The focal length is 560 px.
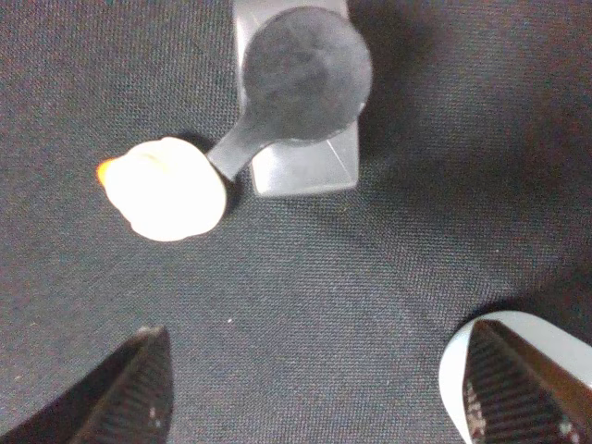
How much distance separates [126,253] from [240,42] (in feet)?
0.475

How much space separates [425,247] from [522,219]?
0.050m

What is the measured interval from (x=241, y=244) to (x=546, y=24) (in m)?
0.178

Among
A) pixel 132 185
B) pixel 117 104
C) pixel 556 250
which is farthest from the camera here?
pixel 556 250

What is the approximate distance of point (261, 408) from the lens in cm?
28.6

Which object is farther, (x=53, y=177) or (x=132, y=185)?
(x=53, y=177)

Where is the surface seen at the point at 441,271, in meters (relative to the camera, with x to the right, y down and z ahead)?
(0.073, 0.026, 0.281)

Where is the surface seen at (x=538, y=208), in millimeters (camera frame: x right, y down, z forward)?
(120, -5, 280)

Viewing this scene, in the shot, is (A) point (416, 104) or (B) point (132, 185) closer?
(B) point (132, 185)

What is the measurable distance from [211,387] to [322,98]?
192mm

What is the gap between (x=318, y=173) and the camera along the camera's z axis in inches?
6.72

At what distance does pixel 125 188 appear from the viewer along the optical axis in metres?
0.230

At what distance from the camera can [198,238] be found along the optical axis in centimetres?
27.3

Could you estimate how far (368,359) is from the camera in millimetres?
285

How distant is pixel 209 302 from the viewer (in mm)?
278

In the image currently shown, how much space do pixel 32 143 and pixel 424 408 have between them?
0.231m

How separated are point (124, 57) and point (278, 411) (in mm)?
187

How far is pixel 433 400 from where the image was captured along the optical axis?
0.953 feet

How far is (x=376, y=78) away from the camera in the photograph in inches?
10.53

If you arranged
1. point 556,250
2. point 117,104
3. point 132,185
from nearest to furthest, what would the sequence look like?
1. point 132,185
2. point 117,104
3. point 556,250

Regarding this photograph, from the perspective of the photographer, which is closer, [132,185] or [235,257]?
[132,185]

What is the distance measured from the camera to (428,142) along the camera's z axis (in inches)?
10.74

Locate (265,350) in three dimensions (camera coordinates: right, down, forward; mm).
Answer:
(-15, 66, 282)
